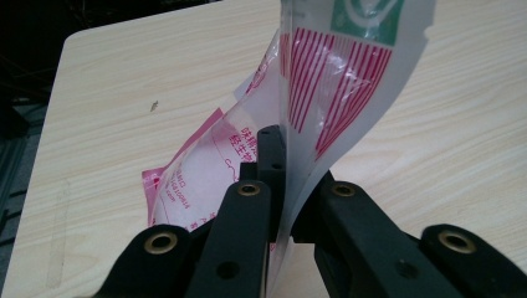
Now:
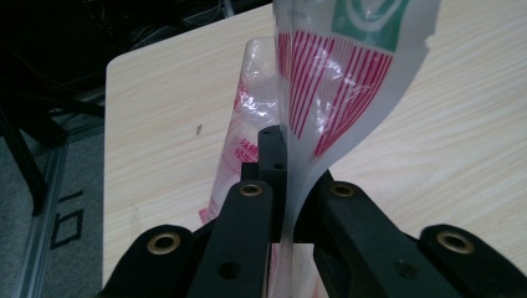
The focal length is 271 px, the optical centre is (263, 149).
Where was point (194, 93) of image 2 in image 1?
[155, 71]
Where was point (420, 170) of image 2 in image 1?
[383, 157]
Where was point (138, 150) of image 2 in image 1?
[83, 123]
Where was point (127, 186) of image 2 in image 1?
[62, 159]
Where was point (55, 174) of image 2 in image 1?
[9, 167]
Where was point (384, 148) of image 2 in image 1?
hidden
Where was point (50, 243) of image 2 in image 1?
out of view
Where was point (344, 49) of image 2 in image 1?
moved
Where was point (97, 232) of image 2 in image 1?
hidden
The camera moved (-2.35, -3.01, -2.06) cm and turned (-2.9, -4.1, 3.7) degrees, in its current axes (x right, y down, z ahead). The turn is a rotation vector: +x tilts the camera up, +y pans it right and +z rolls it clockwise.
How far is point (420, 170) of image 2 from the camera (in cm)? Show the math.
Match in image 1: (383, 157)
Lens distortion: small
Without the rotation = (383, 157) rotated by (2.9, 4.1, -3.7) degrees = (407, 135)
Disparity in y = 135 − 170 = -35 px
Pixels from centre = 135 − 149 = -14 px
Depth = (focal length × move down − pixels from centre × move ahead) / disparity = (271 × (-3.01) − (-14) × (-2.06)) / (-35) = (-815.71 − 28.84) / (-35) = -844.55 / (-35) = 24.1 cm
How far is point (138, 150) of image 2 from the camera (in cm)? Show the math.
Match in image 1: (83, 123)
Lens distortion: small
Without the rotation = (83, 123) rotated by (2.9, 4.1, -3.7) degrees = (107, 121)
Disparity in x = 107 − 138 = -31 px
Pixels from centre = 107 − 263 = -156 px
Depth = (focal length × move right − pixels from centre × move ahead) / disparity = (271 × (-2.35) − (-156) × (-2.06)) / (-31) = (-636.85 − 321.36) / (-31) = -958.21 / (-31) = 30.9 cm
